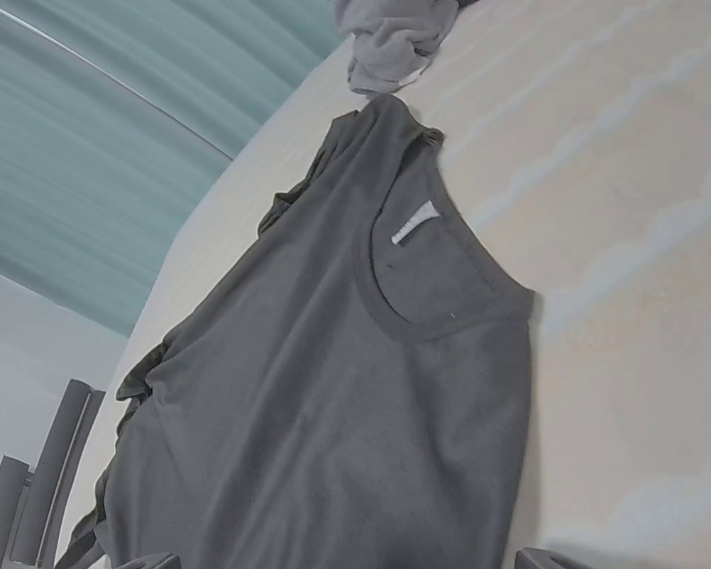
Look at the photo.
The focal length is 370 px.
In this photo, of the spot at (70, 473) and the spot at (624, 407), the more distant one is the spot at (70, 473).
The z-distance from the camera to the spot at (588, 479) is nine centimetres.
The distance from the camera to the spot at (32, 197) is one hundred sixty-six centimetres.
